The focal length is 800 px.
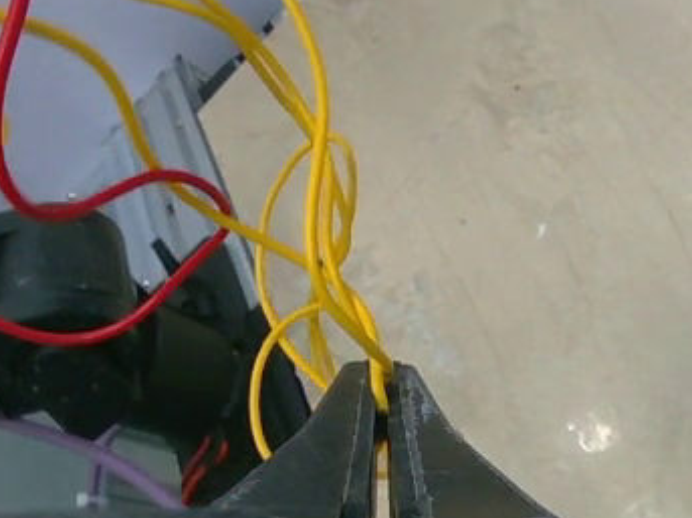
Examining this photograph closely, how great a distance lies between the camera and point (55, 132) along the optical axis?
0.630m

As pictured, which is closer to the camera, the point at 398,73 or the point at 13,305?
the point at 13,305

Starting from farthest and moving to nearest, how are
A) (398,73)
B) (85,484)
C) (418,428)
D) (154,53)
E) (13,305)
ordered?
(154,53) → (85,484) → (398,73) → (13,305) → (418,428)

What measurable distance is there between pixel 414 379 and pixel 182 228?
42.2 centimetres

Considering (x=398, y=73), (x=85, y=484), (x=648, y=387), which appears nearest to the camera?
(x=648, y=387)

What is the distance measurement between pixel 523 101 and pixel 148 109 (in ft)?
1.125

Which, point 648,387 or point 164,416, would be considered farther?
point 164,416

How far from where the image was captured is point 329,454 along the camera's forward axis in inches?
3.80

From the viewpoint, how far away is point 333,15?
515 mm

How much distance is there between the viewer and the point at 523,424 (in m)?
0.312

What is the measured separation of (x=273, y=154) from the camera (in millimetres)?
499

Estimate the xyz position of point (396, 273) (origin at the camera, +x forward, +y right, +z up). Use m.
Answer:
(0.390, 0.025, -0.007)

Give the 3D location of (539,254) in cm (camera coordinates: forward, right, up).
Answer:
(33.9, 8.4, 0.2)

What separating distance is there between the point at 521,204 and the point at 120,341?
185 millimetres

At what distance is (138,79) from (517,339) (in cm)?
41.3

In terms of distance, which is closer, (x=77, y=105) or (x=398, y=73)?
(x=398, y=73)

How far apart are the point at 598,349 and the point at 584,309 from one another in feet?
0.062

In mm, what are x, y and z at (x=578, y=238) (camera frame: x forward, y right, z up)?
(329, 97, 8)

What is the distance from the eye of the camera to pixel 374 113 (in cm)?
45.0

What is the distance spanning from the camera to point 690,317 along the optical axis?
283 mm

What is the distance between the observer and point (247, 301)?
45.1 centimetres

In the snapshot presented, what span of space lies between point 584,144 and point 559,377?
0.106 meters

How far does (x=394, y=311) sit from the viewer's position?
1.251 ft
